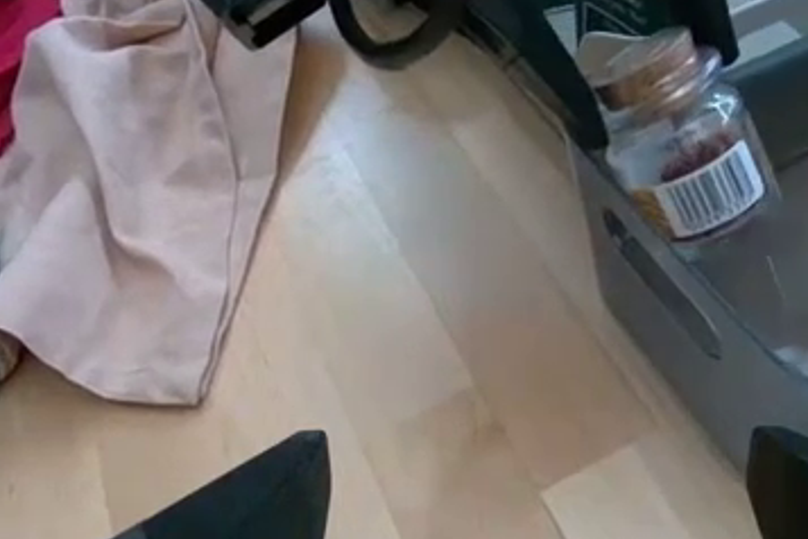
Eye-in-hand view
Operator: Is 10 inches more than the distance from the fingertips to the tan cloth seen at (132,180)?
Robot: no
